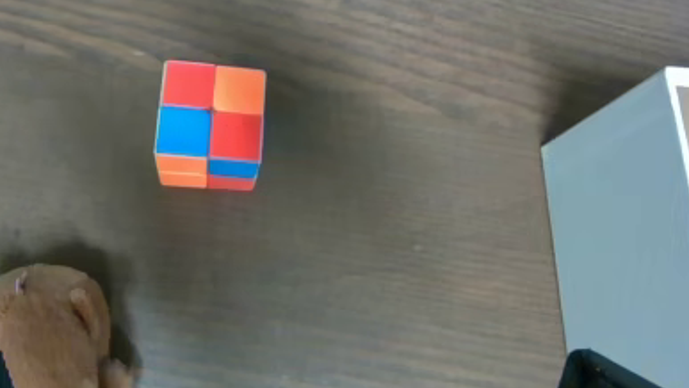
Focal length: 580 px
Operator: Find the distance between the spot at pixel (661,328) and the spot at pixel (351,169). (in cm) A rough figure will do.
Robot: Looks like 16cm.
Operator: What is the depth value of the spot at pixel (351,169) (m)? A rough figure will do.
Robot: Approximately 0.33m.
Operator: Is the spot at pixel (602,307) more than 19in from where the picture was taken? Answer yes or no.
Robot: no
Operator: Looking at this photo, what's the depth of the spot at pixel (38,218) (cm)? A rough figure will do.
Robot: Depth: 28cm.
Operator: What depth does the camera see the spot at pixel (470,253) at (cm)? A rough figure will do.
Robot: Close to 34cm.
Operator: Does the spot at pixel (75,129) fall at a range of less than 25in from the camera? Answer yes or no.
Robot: yes
